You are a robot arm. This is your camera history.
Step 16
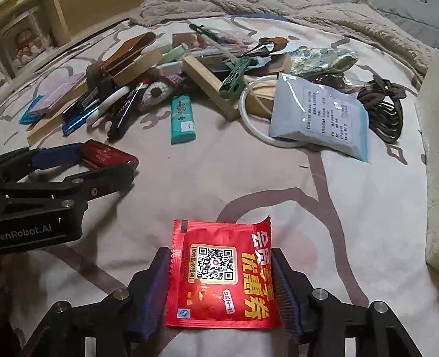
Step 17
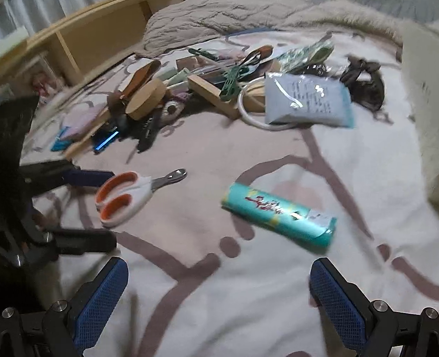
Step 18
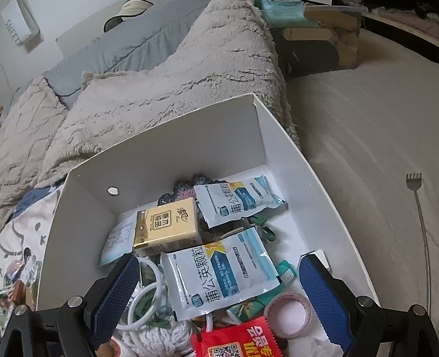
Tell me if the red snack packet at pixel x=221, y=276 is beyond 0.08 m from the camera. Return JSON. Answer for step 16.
{"result": true}

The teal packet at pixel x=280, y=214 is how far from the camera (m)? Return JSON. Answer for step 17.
{"result_m": 0.133}

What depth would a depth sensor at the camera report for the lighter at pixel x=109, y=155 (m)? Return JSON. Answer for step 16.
{"result_m": 0.160}

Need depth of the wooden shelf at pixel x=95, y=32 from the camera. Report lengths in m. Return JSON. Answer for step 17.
{"result_m": 0.770}

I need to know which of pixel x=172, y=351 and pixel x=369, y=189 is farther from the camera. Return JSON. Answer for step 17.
{"result": "pixel x=369, y=189"}

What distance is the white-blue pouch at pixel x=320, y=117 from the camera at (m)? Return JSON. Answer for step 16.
{"result_m": 0.169}

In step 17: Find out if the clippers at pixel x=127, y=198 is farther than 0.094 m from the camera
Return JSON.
{"result": true}

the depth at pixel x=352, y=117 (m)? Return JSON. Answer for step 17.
{"result_m": 0.193}

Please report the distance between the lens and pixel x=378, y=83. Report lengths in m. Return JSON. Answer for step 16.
{"result_m": 0.173}

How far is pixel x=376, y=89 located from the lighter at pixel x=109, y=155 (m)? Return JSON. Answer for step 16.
{"result_m": 0.271}

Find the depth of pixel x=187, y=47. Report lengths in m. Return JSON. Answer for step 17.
{"result_m": 0.573}

